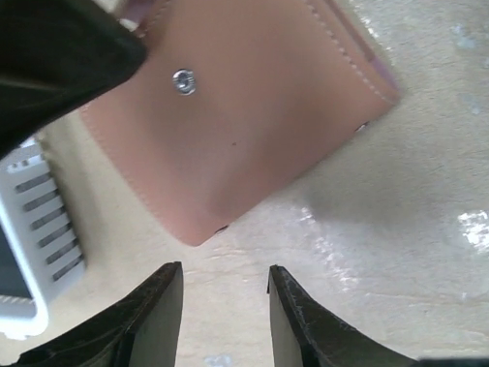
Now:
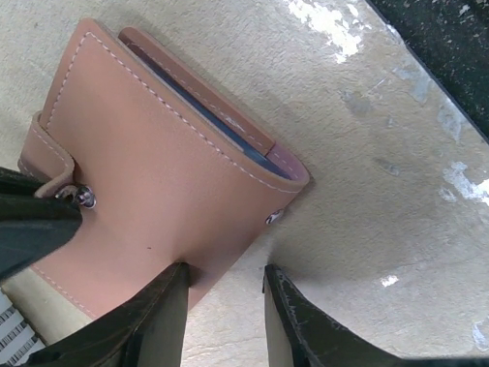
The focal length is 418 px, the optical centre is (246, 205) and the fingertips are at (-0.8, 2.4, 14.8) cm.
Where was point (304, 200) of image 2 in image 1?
[382, 121]
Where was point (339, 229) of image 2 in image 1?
[405, 155]
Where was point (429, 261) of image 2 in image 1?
[477, 202]
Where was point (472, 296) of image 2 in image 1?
out of view
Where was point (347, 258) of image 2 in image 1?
[402, 184]
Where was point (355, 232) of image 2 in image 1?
[419, 161]
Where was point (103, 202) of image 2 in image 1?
[200, 90]
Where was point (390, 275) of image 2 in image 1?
[437, 208]
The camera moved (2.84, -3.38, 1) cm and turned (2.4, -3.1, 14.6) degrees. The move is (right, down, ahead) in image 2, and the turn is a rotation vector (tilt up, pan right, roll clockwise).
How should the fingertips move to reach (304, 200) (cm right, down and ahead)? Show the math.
In image 1: (382, 121)
Lens distortion: small
With the camera's turn undone = (382, 121) rotated by (-2.4, 3.1, -14.6) degrees = (382, 103)
Shift in y = 103 − 200 = -97 px
Pixels from centre = 103 − 205 = -102 px
Depth = (focal length × move down − pixels from centre × move ahead) ÷ shift = (418 × (-3.38) − (-102) × 1) ÷ (-97) = (-1412.84 − (-102)) ÷ (-97) = -1310.84 ÷ (-97) = 13.5 cm
Right of the camera = (x − centre x) × depth ÷ focal length = (304 − 246) × 13.5 ÷ 418 = 1.9 cm
Down from the camera = (y − centre y) × depth ÷ focal length = (200 − 205) × 13.5 ÷ 418 = -0.2 cm
Offset = (right, down, depth) − fingertips = (1.9, -0.2, 13.5) − (-0.8, 2.4, 14.8) = (2.7, -2.6, -1.3) cm
Would closing now pinch that exact spot? no
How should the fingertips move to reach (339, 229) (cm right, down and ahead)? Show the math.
In image 1: (405, 155)
Lens distortion: small
With the camera's turn undone = (405, 155) rotated by (-2.4, 3.1, -14.6) degrees = (414, 130)
Shift in y = 130 − 229 = -99 px
Pixels from centre = 130 − 205 = -75 px
Depth = (focal length × move down − pixels from centre × move ahead) ÷ shift = (418 × (-3.38) − (-75) × 1) ÷ (-99) = (-1412.84 − (-75)) ÷ (-99) = -1337.84 ÷ (-99) = 13.5 cm
Right of the camera = (x − centre x) × depth ÷ focal length = (339 − 246) × 13.5 ÷ 418 = 3.0 cm
Down from the camera = (y − centre y) × depth ÷ focal length = (229 − 205) × 13.5 ÷ 418 = 0.8 cm
Offset = (right, down, depth) − fingertips = (3.0, 0.8, 13.5) − (-0.8, 2.4, 14.8) = (3.8, -1.6, -1.3) cm
Would closing now pinch that exact spot? no
